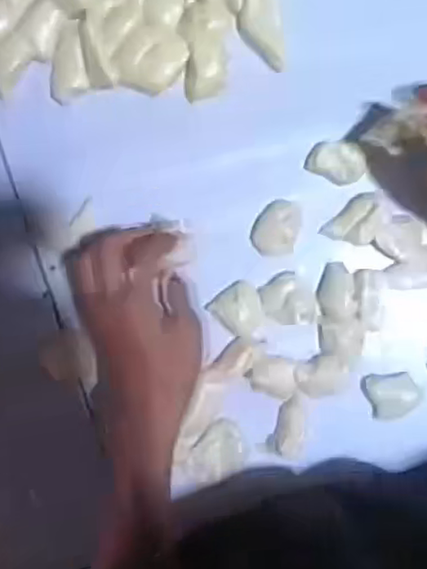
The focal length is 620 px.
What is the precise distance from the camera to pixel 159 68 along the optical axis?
53.7 centimetres

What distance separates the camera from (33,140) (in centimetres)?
55.6

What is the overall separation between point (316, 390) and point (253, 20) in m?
0.325

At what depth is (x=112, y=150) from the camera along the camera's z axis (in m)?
0.547

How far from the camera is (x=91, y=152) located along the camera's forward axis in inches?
21.57

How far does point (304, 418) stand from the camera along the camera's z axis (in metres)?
0.541

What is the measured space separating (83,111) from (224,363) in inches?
9.86

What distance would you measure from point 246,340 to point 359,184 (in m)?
0.169

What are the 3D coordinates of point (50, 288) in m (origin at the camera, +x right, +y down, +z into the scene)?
(-0.146, 0.004, 0.562)

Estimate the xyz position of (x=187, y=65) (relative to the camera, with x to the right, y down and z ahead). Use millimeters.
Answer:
(-22, -186, 537)

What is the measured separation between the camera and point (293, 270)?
0.542 meters

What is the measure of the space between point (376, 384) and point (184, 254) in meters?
0.222

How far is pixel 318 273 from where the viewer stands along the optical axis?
0.540 m

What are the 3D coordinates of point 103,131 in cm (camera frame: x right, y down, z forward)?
(-9.5, -13.2, 54.6)

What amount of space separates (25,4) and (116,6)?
76 mm

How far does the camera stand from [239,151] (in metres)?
0.543

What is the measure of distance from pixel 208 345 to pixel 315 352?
9.4cm

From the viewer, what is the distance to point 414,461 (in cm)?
54.2
